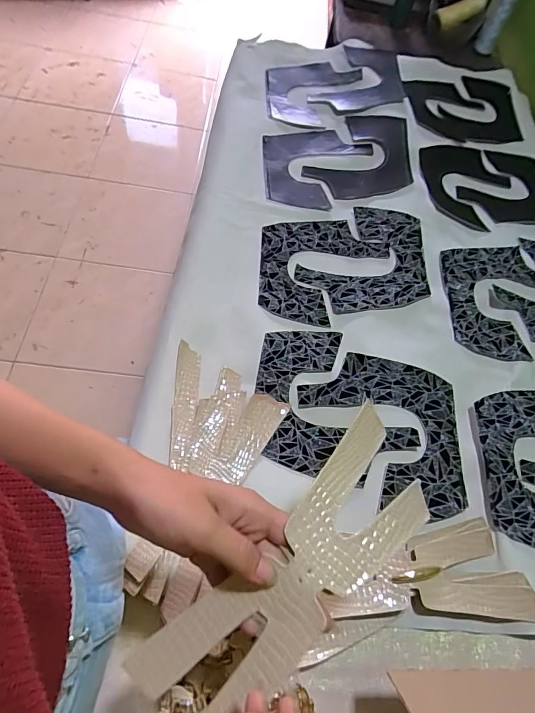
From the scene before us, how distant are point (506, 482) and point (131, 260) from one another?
131.3cm

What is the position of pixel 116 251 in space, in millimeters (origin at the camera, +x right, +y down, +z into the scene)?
(-523, -365, 1453)

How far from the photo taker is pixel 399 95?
2.405ft

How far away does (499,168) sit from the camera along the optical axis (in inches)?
28.08

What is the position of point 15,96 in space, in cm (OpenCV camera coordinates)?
(-104.7, -108.1, 174.3)

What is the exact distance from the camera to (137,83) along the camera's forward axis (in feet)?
6.398

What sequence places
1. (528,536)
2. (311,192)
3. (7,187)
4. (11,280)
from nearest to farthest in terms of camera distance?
1. (528,536)
2. (311,192)
3. (11,280)
4. (7,187)

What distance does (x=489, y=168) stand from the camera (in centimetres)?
70.8

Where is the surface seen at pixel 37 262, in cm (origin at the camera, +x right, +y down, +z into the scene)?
(-76.5, -31.4, 139.6)

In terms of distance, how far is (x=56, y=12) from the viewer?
2.065m

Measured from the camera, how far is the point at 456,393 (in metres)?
0.499

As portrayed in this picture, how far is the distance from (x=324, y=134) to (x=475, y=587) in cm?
68.7

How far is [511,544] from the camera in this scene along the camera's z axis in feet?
1.422

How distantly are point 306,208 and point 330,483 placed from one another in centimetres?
48.2

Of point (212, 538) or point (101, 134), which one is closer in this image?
point (212, 538)

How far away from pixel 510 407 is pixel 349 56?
70.2 cm

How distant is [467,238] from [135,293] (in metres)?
1.058

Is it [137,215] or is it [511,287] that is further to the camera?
[137,215]

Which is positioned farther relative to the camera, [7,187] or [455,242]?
[7,187]

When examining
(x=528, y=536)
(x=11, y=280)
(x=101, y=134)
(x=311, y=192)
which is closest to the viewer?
(x=528, y=536)

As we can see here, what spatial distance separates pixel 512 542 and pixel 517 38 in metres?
0.997

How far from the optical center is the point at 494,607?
398 millimetres

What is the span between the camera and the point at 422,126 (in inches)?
27.91
